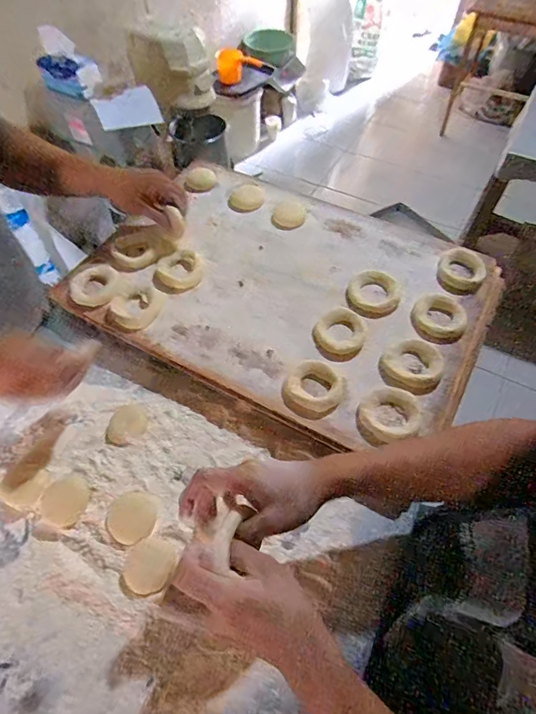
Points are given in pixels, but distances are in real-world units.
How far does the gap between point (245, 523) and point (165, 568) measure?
0.160m

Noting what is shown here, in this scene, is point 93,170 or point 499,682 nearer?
point 499,682

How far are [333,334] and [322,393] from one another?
0.328 feet

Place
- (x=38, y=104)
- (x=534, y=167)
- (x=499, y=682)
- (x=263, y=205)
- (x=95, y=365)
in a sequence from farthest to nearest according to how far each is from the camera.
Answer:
(x=38, y=104)
(x=534, y=167)
(x=263, y=205)
(x=95, y=365)
(x=499, y=682)

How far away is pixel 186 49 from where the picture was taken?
1576 mm

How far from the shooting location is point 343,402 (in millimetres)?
545

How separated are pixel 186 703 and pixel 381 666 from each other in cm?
20.2

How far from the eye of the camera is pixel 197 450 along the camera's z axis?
0.567 m

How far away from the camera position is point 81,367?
53.2 centimetres

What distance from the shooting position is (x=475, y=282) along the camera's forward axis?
2.176 feet

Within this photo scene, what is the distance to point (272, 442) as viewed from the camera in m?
0.572

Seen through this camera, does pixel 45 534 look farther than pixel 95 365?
No

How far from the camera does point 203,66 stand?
1.647 meters

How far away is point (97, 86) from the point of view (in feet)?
4.778

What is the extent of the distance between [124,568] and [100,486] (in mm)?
104

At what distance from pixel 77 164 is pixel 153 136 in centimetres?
112.1

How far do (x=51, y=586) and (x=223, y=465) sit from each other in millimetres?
236

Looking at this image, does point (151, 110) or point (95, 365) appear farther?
point (151, 110)

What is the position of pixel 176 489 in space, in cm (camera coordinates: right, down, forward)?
(-11.8, 17.3, 53.7)

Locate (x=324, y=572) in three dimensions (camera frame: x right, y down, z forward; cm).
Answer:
(6.5, 25.0, 47.7)

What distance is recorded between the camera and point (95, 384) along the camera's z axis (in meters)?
0.629

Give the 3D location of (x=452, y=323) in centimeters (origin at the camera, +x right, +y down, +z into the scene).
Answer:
(27.8, -5.1, 62.4)

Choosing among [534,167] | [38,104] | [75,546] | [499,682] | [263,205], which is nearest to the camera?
[499,682]
